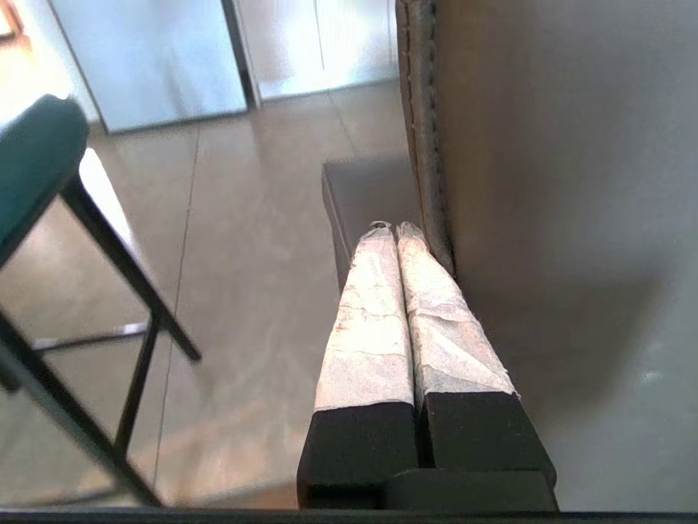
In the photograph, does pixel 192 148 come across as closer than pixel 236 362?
No

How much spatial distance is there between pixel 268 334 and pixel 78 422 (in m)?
0.521

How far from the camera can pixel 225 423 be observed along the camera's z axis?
3.071 ft

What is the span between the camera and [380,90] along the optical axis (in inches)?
85.53

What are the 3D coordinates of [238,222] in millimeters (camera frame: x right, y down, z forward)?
(-345, -125, 1494)

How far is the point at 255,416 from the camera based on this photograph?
93.9 cm

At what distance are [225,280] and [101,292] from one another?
34.4cm

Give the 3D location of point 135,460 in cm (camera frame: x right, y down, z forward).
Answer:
(-40.5, 37.8, 89.7)

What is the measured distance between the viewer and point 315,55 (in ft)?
7.083

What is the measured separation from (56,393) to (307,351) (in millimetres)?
541

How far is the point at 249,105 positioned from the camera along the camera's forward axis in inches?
86.35

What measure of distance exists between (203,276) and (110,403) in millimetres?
411

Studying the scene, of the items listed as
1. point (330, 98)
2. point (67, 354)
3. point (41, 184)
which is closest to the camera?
point (41, 184)

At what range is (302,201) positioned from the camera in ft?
5.048

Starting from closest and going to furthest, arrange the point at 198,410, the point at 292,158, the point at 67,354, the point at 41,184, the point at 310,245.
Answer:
1. the point at 41,184
2. the point at 198,410
3. the point at 67,354
4. the point at 310,245
5. the point at 292,158

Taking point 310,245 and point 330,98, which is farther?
point 330,98

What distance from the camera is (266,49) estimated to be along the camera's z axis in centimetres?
210.0

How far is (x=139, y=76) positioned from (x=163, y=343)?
1.353 metres

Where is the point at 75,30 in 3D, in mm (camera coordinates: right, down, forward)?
(-1047, -890, 1829)

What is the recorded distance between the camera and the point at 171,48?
1.933 meters

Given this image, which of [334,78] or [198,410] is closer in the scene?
[198,410]

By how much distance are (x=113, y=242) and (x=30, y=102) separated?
9.81 inches

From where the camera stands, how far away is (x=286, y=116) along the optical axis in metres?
2.083
